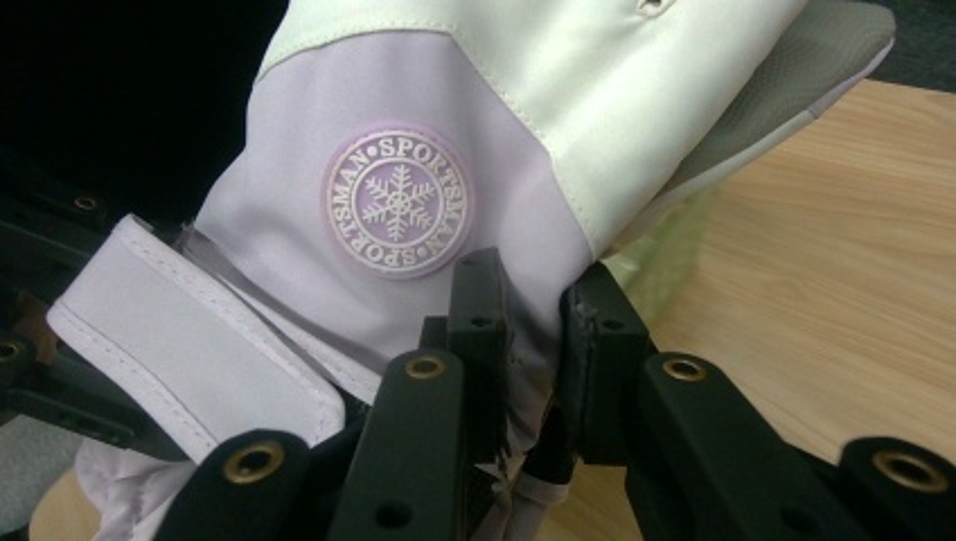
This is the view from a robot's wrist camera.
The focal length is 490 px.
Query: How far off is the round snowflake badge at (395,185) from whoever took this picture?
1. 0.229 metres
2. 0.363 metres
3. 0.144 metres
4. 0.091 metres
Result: 4.
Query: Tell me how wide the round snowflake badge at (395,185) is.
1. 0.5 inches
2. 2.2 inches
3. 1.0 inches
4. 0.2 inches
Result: 3.
